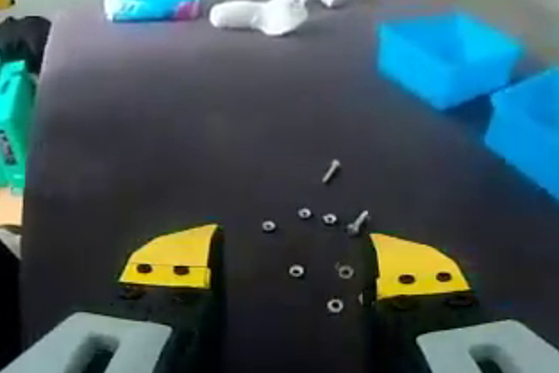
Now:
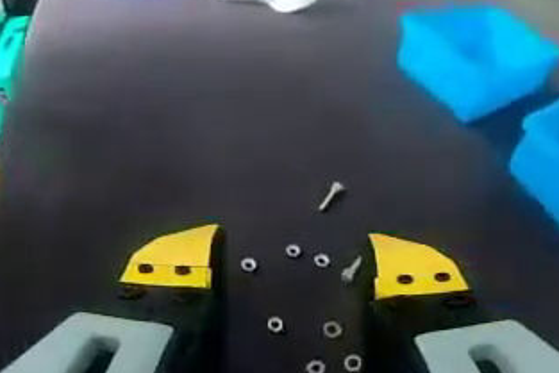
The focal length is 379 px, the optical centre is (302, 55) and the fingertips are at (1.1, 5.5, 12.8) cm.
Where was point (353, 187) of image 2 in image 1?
[346, 171]
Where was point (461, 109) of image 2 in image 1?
[437, 99]
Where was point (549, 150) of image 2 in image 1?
[519, 121]
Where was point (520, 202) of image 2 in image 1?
[498, 170]
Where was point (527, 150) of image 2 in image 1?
[499, 123]
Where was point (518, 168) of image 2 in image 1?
[492, 140]
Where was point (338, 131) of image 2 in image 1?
[330, 125]
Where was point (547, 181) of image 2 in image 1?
[520, 147]
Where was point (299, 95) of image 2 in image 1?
[293, 100]
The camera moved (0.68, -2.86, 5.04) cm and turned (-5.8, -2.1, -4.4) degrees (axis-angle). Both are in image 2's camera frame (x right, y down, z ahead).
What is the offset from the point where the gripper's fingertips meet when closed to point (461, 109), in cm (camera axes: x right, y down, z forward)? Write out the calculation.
Match in image 1: (437, 99)
Lens distortion: large, but it has little effect on this depth
With the camera's turn undone = (437, 99) rotated by (5.8, 2.1, 4.4) degrees = (449, 72)
Disparity in y = 72 − 109 = -37 px
Pixels from centre = 72 − 55 = 17 px
Depth = (focal length × move down − pixels from centre × move ahead) ÷ disparity = (379 × (-2.86) − 17 × 5.04) ÷ (-37) = (-1083.94 − 85.68) ÷ (-37) = -1169.62 ÷ (-37) = 31.6 cm
Right of the camera ≈ 14.2 cm
Down from the camera ≈ 4.8 cm
Offset = (right, down, depth) − fingertips = (14.2, 4.8, 31.6) − (1.1, 5.5, 12.8) = (13.1, -0.7, 18.8) cm
Between the fingers? no
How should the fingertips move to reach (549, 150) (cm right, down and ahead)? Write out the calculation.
Match in image 1: (519, 121)
Lens distortion: too large to triangulate
Depth by eye ≈ 23.4 cm
Right of the camera ≈ 18.5 cm
Down from the camera ≈ 7.1 cm
Offset = (right, down, depth) − fingertips = (18.5, 7.1, 23.4) − (1.1, 5.5, 12.8) = (17.4, 1.6, 10.6) cm
Between the fingers? no
